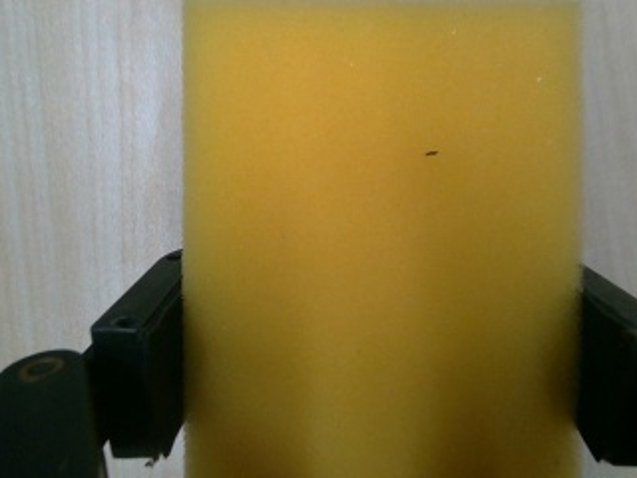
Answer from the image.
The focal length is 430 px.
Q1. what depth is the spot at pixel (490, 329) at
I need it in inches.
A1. 2.5 in

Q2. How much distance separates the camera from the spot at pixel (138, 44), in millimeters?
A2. 121 mm

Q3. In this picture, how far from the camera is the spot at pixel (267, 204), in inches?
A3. 2.5 in

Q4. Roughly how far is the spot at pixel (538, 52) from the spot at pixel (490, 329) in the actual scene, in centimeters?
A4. 4.1 cm

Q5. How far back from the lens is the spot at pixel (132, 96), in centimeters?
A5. 12.1 cm

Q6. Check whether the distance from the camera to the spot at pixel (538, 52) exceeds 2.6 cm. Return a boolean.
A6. true

